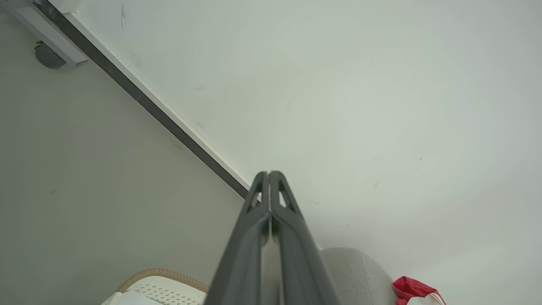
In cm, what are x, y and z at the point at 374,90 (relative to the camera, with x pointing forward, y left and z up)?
(62.6, -28.2, 16.8)

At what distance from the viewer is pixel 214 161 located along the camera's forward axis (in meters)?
0.789

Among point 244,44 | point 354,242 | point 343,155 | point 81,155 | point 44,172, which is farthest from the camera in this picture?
point 354,242

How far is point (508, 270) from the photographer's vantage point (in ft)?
3.131

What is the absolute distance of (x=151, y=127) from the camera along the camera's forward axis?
2.273ft

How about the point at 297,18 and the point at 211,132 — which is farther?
the point at 211,132

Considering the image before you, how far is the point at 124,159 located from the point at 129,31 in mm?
349

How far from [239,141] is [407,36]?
53.5 cm

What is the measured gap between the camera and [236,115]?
2.299 feet

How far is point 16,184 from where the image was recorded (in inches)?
14.53

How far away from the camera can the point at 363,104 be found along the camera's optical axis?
0.648 metres

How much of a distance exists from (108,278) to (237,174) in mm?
478

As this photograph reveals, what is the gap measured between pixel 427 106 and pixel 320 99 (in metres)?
0.297

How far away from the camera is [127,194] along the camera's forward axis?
1.725 ft

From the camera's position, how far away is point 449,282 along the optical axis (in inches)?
40.81

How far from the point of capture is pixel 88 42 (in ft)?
1.986

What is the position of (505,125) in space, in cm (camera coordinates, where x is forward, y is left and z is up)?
(63.5, -67.5, 7.7)

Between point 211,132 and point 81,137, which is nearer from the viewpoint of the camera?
point 81,137

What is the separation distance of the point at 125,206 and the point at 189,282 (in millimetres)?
256

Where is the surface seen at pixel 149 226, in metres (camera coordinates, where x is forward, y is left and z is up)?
(0.528, 0.293, -0.180)

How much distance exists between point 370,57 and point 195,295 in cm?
67.3

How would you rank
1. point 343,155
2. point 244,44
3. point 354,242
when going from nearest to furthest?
point 244,44
point 343,155
point 354,242

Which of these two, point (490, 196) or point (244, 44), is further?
point (490, 196)
